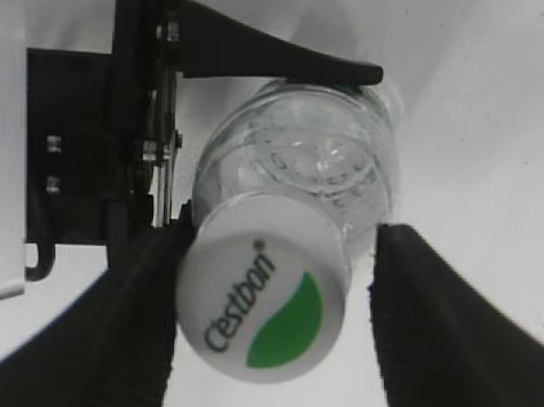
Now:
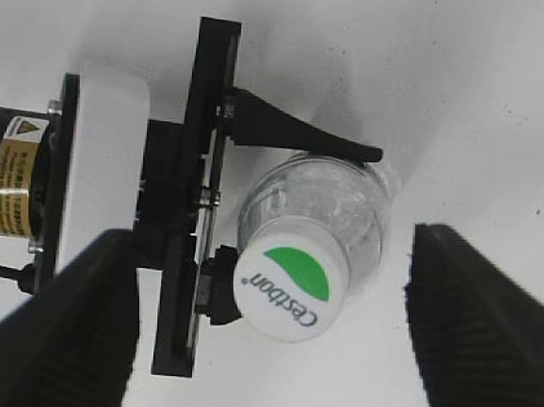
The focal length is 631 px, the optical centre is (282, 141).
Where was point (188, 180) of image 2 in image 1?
[124, 132]
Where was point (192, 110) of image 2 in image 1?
[123, 33]
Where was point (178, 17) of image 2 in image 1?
out of view
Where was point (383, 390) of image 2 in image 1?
hidden
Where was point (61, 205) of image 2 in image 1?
out of view
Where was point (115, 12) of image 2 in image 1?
out of view
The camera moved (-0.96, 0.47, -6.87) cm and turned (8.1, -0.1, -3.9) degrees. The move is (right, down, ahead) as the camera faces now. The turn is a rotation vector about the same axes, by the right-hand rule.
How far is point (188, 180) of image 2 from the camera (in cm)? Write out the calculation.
Match in image 1: (124, 132)
Lens distortion: small
Corrected for the turn = (124, 132) rotated by (-8.1, 0.1, 3.9) degrees = (122, 211)
Parallax in x = 122 − 188 = -66 px
Pixels from centre = 122 − 282 = -160 px
Depth = (focal length × move right − pixels from centre × move ahead) ÷ parallax = (631 × (-0.96) − (-160) × (-6.87)) ÷ (-66) = (-605.76 − 1099.2) ÷ (-66) = -1704.96 ÷ (-66) = 25.8 cm
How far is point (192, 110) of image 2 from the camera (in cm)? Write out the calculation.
Match in image 1: (123, 33)
Lens distortion: small
Corrected for the turn = (123, 33) rotated by (-8.1, 0.1, 3.9) degrees = (131, 113)
Parallax in x = 131 − 192 = -61 px
Pixels from centre = 131 − 282 = -151 px
Depth = (focal length × move right − pixels from centre × move ahead) ÷ parallax = (631 × (-0.96) − (-151) × (-6.87)) ÷ (-61) = (-605.76 − 1037.37) ÷ (-61) = -1643.13 ÷ (-61) = 26.9 cm
